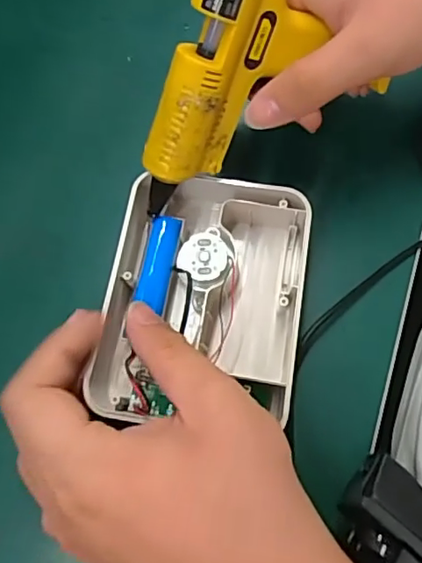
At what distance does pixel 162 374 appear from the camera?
0.860 ft

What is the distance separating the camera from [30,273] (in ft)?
1.12

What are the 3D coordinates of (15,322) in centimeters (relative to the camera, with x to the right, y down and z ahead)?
(-11.1, 1.9, 33.6)

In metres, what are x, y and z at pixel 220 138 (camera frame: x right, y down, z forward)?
(0.005, -0.075, 0.278)

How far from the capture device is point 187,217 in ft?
1.10

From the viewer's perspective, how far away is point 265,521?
234 mm

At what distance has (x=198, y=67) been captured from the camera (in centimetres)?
24.2

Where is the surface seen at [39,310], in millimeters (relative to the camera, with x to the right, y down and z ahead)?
(-98, 13, 338)

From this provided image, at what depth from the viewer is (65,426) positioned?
233mm

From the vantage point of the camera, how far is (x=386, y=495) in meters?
0.25

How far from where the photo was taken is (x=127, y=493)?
22.3cm

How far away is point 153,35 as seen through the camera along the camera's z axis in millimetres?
369
